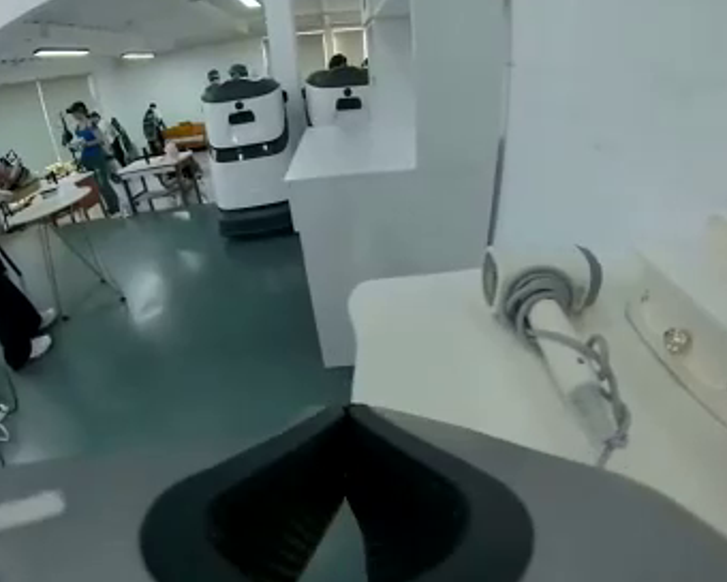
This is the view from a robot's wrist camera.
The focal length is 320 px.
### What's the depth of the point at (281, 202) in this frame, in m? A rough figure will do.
That's 2.21 m.

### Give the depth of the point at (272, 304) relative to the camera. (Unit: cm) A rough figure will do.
Looks like 168 cm.

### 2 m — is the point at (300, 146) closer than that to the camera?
yep

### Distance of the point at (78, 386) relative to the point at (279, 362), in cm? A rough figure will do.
Straight line: 100 cm.

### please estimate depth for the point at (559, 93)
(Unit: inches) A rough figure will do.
The point at (559, 93) sits about 22 in away.

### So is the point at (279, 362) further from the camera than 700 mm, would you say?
yep

